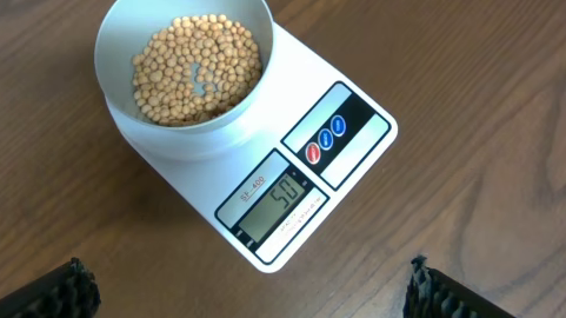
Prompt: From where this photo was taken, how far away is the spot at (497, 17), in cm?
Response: 33.4 cm

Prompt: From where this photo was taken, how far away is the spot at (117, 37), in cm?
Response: 26.3 cm

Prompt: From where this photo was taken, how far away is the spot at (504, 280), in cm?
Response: 28.3 cm

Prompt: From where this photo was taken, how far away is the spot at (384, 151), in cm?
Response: 30.8 cm

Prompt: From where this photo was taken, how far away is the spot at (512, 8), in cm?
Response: 33.6 cm

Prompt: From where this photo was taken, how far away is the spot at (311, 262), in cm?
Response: 28.8 cm

